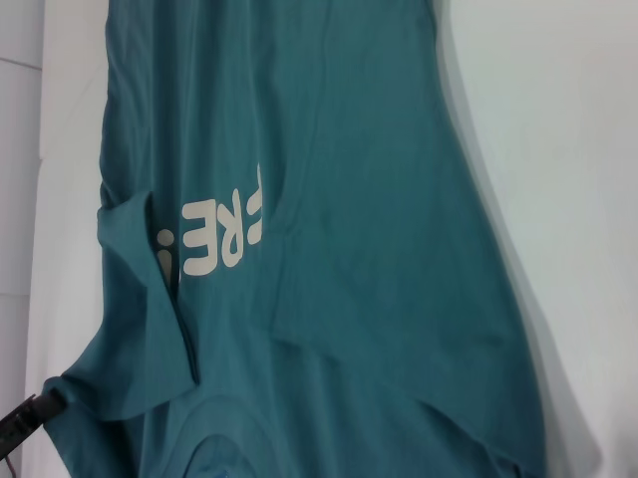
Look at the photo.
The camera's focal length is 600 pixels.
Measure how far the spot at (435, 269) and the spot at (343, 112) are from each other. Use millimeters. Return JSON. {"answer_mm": 108}
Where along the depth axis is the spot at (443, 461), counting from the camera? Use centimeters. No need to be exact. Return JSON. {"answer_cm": 24}
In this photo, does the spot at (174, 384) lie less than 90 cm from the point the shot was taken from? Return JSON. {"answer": true}
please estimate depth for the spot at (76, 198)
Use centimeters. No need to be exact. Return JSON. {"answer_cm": 78}
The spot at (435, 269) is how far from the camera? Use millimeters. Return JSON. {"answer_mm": 251}
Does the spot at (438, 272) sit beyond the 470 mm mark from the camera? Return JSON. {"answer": false}
